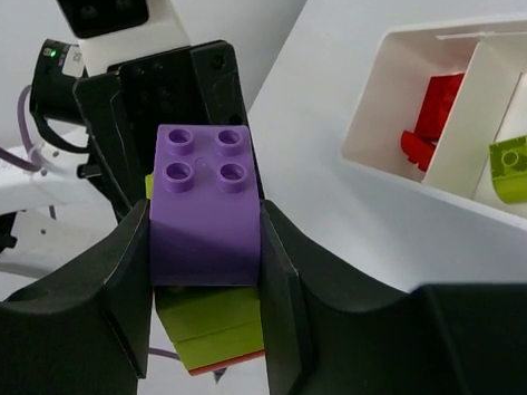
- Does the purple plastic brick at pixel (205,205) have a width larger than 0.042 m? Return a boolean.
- false
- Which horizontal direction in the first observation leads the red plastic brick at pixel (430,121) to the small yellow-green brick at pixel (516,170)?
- right
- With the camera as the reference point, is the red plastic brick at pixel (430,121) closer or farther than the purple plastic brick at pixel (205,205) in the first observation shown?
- farther
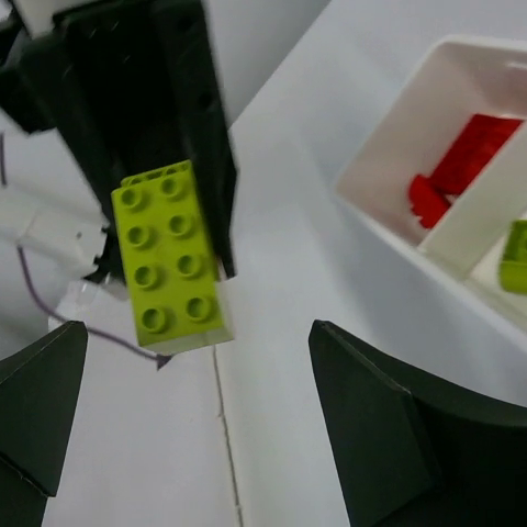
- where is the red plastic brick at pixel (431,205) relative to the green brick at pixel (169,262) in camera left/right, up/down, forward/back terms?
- 0.192 m right, 0.048 m up, 0.179 m forward
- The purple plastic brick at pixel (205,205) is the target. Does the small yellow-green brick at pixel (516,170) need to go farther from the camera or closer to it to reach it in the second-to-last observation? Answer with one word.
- closer
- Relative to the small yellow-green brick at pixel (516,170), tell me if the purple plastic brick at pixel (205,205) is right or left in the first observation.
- left
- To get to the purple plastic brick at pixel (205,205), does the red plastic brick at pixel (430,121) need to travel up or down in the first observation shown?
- down
